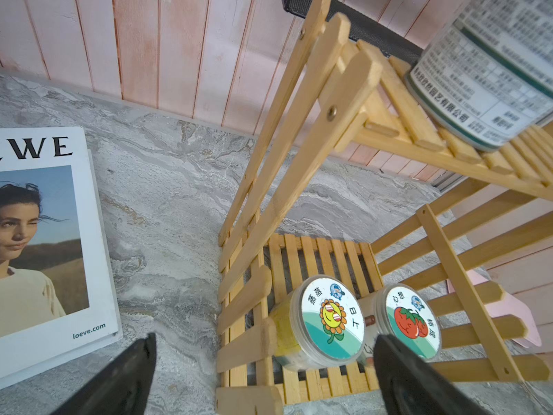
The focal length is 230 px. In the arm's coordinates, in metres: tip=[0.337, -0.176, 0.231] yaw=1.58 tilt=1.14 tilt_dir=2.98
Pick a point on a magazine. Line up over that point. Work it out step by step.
Magazine: at (29, 306)
Spot straight below the gripper: (196, 378)
Error right in the image ≈ -0.162 m
Error up in the image ≈ 0.046 m
Image right, in the arm's axes = (cos(yaw), sin(yaw)) = (cos(1.58), sin(1.58)) = (-0.009, 1.000)
Image up, in the arm's axes = (-sin(yaw), cos(yaw)) = (-1.000, -0.009)
Move = error right · image right + error up · image up = -0.162 · (-0.009, 1.000) + 0.046 · (-1.000, -0.009) = (-0.045, -0.162) m
New position = tip + move = (0.337, -0.176) + (-0.045, -0.162) = (0.292, -0.338) m
Distance to move = √((-0.045)² + (-0.162)²) = 0.168 m
Lined up before moving (within 0.02 m)? 0.168 ≥ 0.02, so no
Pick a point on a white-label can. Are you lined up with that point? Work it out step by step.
White-label can: at (514, 58)
Spot straight below the gripper: (196, 378)
Error right in the image ≈ 0.085 m
Error up in the image ≈ 0.098 m
Image right, in the arm's axes = (cos(yaw), sin(yaw)) = (cos(1.58), sin(1.58)) = (-0.009, 1.000)
Image up, in the arm's axes = (-sin(yaw), cos(yaw)) = (-1.000, -0.009)
Move = error right · image right + error up · image up = 0.085 · (-0.009, 1.000) + 0.098 · (-1.000, -0.009) = (-0.099, 0.084) m
New position = tip + move = (0.337, -0.176) + (-0.099, 0.084) = (0.238, -0.092) m
Distance to move = √((-0.099)² + 0.084²) = 0.130 m
Lined up (within 0.02 m)? 0.130 ≥ 0.02, so no
